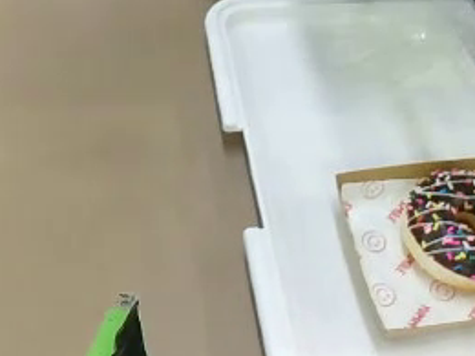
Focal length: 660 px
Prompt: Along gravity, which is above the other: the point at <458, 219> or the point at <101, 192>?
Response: the point at <458, 219>

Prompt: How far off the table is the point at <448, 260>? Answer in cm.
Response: 3.6 cm

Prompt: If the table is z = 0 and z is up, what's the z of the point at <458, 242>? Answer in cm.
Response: 4.2 cm

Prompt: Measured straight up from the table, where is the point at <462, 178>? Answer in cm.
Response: 4.4 cm

